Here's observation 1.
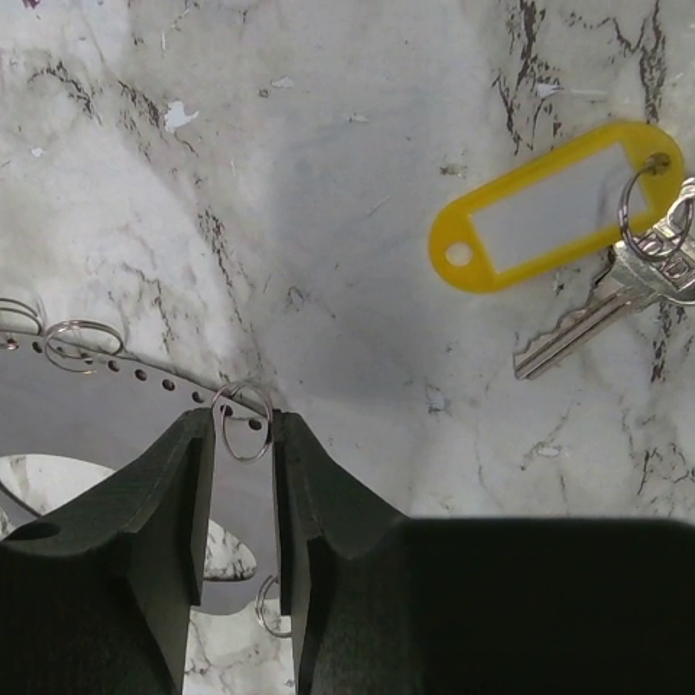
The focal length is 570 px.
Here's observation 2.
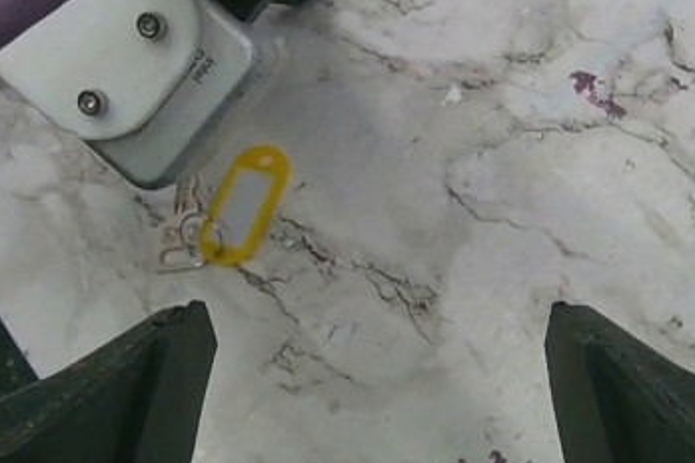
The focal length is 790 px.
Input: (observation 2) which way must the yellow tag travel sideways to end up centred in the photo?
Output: Right
